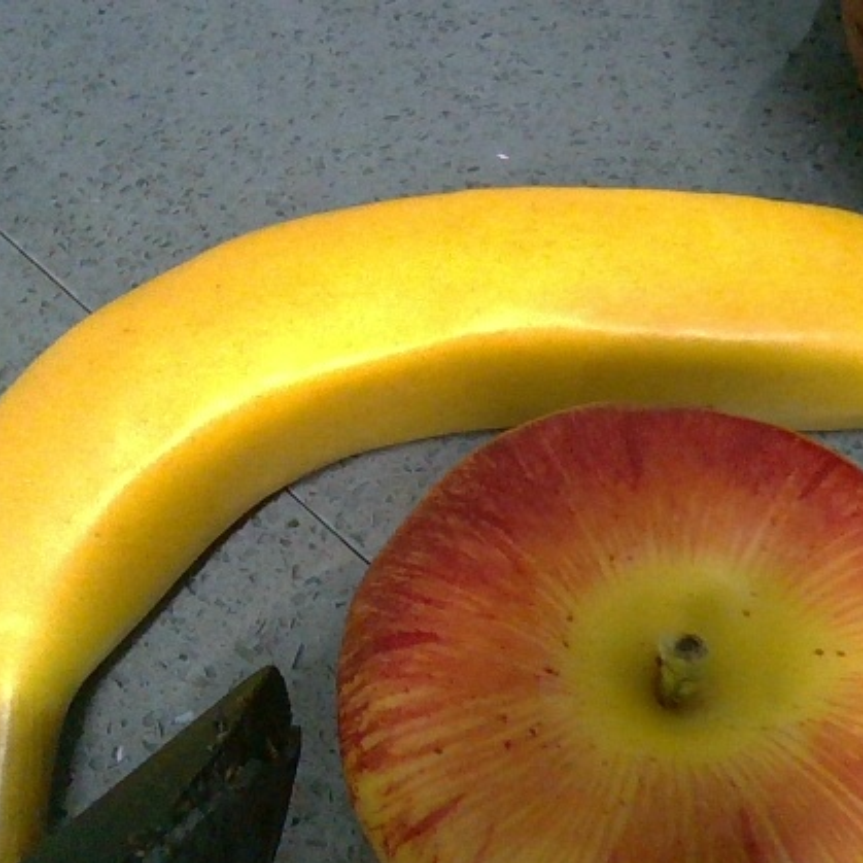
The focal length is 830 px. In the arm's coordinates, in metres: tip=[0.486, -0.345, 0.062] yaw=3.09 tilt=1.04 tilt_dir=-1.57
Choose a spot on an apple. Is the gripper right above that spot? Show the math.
Apple: at (668, 701)
Where the gripper would land: (615, 680)
Error right in the image ≈ 0.004 m
Error up in the image ≈ -0.010 m
Image right, in the arm's axes = (cos(yaw), sin(yaw)) = (cos(3.09), sin(3.09)) = (-0.999, 0.052)
Image up, in the arm's axes = (-sin(yaw), cos(yaw)) = (-0.052, -0.999)
Move = error right * image right + error up * image up = 0.004 * (-0.999, 0.052) + (-0.010) * (-0.052, -0.999) = (-0.003, 0.010) m
New position = tip + move = (0.486, -0.345) + (-0.003, 0.010) = (0.483, -0.335) m
Distance to move = sqrt((-0.003)^2 + 0.010^2) = 0.010 m
Lined up (within 0.02 m)? 0.010 < 0.02, so yes
